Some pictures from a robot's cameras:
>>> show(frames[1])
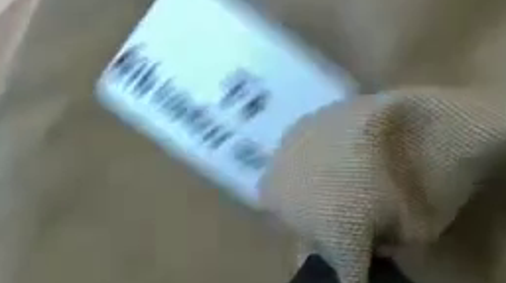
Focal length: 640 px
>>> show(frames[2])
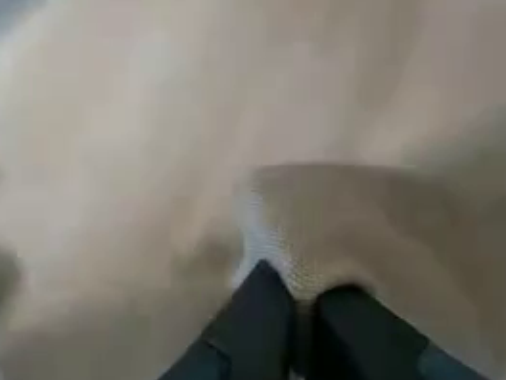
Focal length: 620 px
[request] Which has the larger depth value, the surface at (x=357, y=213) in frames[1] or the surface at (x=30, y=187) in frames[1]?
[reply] The more distant is the surface at (x=30, y=187) in frames[1].
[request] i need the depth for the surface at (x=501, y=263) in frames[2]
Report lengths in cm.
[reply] Looks like 20.6 cm.
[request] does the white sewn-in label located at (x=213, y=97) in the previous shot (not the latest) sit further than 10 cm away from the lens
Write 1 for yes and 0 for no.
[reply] 1
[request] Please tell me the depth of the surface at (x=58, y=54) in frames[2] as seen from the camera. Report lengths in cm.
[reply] It's roughly 23.4 cm from the lens.
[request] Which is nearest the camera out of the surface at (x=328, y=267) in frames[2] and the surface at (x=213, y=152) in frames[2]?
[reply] Pretty sure it's the surface at (x=328, y=267) in frames[2].
